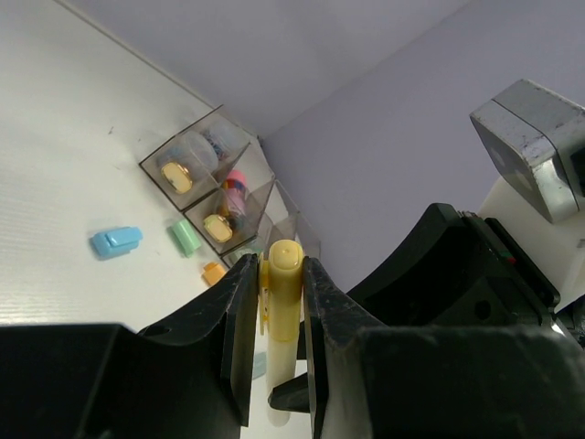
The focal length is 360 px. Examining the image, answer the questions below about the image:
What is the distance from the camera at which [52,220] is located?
29.3cm

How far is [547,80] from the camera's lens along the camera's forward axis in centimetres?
67.1

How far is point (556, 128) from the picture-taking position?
11.1 centimetres

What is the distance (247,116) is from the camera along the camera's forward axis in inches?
32.89

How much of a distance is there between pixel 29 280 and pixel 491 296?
0.29m

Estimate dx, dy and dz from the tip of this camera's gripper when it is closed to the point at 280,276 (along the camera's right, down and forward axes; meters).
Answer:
(0.000, 0.004, -0.012)

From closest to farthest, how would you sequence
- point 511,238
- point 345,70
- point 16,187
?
point 511,238
point 16,187
point 345,70

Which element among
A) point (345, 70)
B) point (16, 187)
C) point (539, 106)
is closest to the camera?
point (539, 106)

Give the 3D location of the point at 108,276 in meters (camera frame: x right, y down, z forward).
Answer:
(-0.165, 0.046, 0.315)

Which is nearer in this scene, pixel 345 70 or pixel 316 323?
pixel 316 323

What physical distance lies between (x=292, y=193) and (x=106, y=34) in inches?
19.40

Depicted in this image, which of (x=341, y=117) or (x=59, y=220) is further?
(x=341, y=117)

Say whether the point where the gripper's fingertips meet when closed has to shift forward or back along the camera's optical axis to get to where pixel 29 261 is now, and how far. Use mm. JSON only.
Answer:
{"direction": "forward", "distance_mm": 112}

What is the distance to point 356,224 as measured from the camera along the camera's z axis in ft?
2.61

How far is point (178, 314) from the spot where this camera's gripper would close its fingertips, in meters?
0.07

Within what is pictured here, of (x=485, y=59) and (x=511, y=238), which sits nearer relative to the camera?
(x=511, y=238)

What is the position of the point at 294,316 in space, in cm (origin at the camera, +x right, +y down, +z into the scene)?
(0.0, 3.9, 15.0)

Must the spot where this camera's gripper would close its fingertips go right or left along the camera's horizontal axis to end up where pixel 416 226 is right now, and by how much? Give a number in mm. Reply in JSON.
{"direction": "right", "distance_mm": 65}

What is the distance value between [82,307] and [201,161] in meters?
0.23

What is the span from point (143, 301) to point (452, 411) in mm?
348

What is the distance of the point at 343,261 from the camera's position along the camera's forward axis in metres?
0.80

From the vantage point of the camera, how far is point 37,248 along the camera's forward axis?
271mm

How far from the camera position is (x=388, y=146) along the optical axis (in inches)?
31.17

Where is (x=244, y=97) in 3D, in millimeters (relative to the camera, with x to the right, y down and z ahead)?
(-110, -276, 776)

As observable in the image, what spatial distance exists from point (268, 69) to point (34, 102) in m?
0.48

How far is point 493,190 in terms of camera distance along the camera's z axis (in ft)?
0.54

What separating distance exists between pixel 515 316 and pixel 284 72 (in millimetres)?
729
